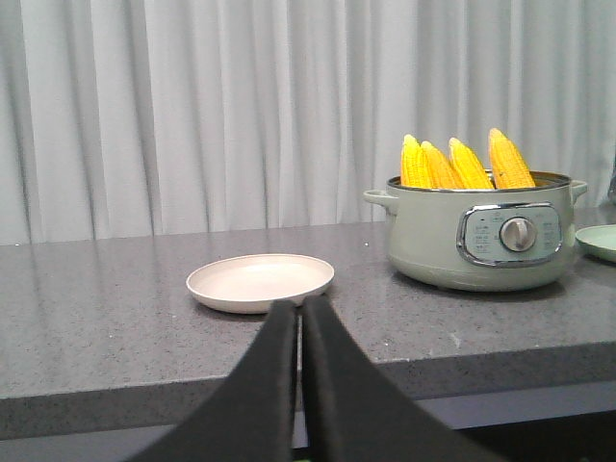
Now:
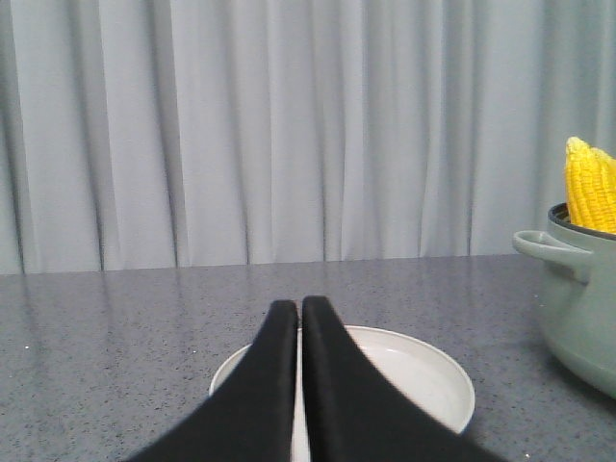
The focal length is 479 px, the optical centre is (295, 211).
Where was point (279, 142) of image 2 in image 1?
[230, 140]
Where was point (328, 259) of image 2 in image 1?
[269, 226]
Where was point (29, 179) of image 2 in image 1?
[36, 169]
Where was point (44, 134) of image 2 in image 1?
[48, 134]
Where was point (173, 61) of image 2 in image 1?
[149, 79]
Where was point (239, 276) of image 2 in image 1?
[201, 239]
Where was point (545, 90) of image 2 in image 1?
[421, 102]
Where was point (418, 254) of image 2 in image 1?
[335, 222]
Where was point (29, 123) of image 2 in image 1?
[36, 126]
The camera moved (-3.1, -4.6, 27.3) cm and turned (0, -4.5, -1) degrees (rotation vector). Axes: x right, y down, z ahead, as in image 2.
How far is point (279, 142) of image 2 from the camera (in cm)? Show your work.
In image 1: (230, 140)
Lens distortion: small
Corrected for the turn = (230, 140) rotated by (0, 4.5, 1) degrees = (269, 140)
Parallax in x = 269 − 279 = -10 px
Pixels from centre = 269 − 295 = -26 px
Depth = (focal length × move right − pixels from centre × move ahead) / parallax = (479 × (-3.1) − (-26) × 27.3) / (-10) = (-1484.9 − (-709.8)) / (-10) = -775.1 / (-10) = 77.5 cm
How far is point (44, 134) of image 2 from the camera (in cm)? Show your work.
In image 1: (48, 134)
Lens distortion: small
Corrected for the turn = (48, 134) rotated by (0, 4.5, 1) degrees = (95, 133)
Parallax in x = 95 − 44 = 51 px
Pixels from centre = 95 − 295 = -200 px
Depth = (focal length × move right − pixels from centre × move ahead) / parallax = (479 × (-3.1) − (-200) × 27.3) / 51 = (-1484.9 − (-5460)) / 51 = 3975.1 / 51 = 77.9 cm
